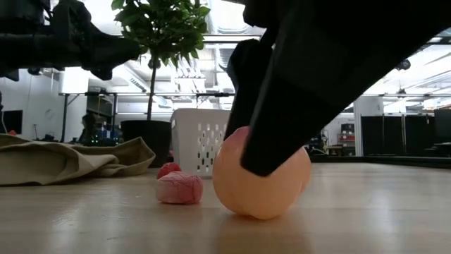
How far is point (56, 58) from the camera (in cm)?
37.5
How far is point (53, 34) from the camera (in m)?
0.31
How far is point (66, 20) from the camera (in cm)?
31.0
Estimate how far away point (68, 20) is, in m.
0.31
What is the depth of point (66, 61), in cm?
38.4
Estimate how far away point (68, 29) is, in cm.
30.9
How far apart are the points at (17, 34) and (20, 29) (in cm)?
3.4
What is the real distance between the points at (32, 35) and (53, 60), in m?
0.04
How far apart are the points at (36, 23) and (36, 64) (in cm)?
7.5
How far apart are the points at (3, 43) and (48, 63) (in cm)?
5.9
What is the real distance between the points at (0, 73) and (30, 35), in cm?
7.4
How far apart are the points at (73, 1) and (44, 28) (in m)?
0.06
